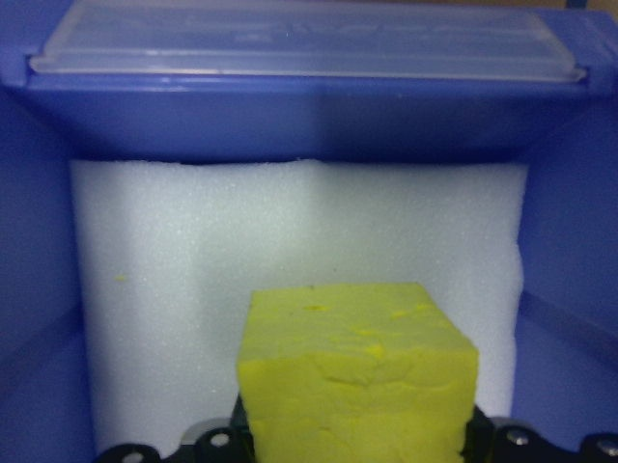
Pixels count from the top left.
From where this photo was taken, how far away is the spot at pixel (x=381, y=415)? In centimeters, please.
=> About 11.3 cm
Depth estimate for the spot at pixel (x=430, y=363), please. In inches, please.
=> About 4.5 in
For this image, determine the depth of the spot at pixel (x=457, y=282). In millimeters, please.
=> About 189 mm
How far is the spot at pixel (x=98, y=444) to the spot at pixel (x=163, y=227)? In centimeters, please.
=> About 9.2 cm
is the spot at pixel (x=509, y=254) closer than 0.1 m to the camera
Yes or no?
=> No
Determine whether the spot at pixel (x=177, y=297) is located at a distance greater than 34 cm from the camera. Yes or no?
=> No
